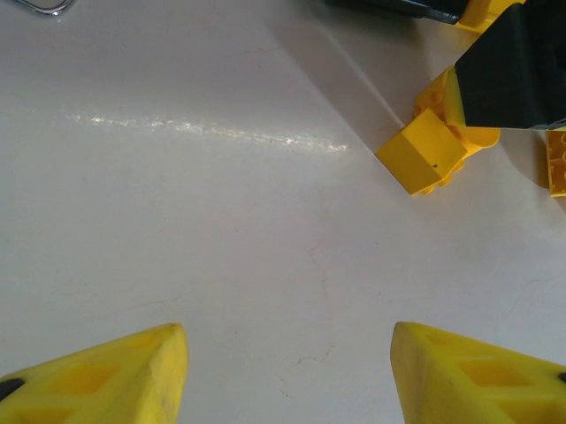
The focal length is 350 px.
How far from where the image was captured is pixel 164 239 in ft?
0.595

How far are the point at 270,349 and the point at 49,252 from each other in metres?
0.119

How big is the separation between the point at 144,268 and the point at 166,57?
0.127m

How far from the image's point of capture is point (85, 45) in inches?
7.79

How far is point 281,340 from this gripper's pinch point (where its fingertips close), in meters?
0.097

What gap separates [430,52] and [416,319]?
21.0cm

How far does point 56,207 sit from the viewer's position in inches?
6.73

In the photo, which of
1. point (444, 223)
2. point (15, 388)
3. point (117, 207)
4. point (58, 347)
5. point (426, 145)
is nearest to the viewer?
point (15, 388)

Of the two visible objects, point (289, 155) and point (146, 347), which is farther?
point (289, 155)

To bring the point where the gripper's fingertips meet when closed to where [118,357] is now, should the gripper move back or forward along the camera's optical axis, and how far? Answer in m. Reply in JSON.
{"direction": "back", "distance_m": 0.021}

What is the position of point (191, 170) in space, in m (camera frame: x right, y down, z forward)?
(-0.052, -0.023, 0.196)

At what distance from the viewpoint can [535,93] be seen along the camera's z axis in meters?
0.157

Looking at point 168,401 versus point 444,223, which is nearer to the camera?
point 168,401

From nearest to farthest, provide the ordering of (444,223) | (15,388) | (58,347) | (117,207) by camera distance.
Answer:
(15,388), (58,347), (117,207), (444,223)

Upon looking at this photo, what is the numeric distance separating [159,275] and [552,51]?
0.211m

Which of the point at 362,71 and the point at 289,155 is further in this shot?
the point at 362,71

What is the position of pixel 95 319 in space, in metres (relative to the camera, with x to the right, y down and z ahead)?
(-0.088, 0.051, 0.163)

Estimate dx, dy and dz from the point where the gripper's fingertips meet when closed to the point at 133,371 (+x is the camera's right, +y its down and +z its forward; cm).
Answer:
(-3.0, -0.4, -2.7)

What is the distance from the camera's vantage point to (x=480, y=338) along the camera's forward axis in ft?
0.720

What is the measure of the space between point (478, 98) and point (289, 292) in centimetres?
14.3

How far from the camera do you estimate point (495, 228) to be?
248mm

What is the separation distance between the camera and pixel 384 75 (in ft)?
0.845

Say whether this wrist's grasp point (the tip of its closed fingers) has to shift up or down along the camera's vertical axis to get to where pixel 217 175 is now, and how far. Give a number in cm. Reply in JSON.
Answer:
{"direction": "up", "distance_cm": 5.6}

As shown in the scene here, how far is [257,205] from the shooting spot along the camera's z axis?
201mm

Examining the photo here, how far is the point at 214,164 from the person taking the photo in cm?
20.0

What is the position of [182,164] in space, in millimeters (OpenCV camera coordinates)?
(-57, -26, 195)

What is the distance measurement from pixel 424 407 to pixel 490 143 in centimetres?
20.3
